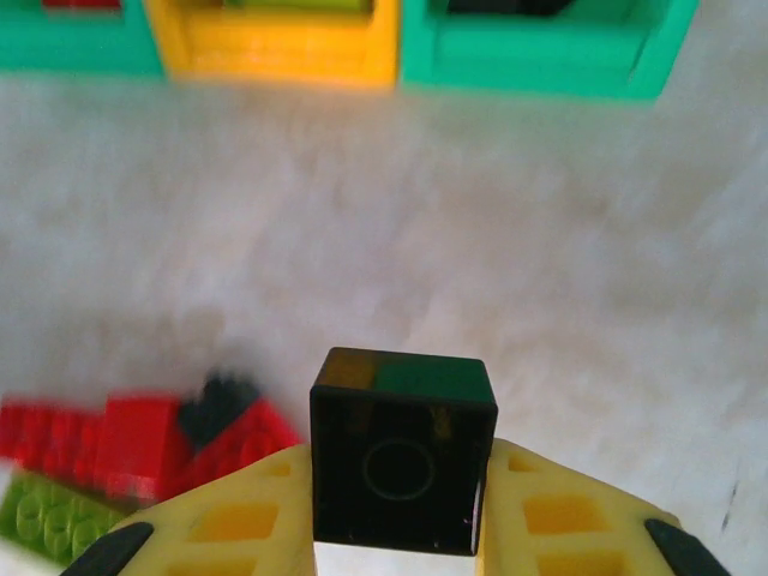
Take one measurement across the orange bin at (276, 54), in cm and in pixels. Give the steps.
Actual span ~ 12.1 cm
Edge pixels: (157, 44), (399, 44)
Span in pixels = 399 - 157 = 242 px
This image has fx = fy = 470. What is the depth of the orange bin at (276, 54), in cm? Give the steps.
Depth = focal length * actual span / span in pixels = 470 * 12.1 / 242 = 23.5 cm
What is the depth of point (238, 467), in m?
0.215
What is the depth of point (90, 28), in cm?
23.6
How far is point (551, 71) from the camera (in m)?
0.215
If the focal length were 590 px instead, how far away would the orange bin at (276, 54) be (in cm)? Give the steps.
Depth = focal length * actual span / span in pixels = 590 * 12.1 / 242 = 29.5 cm
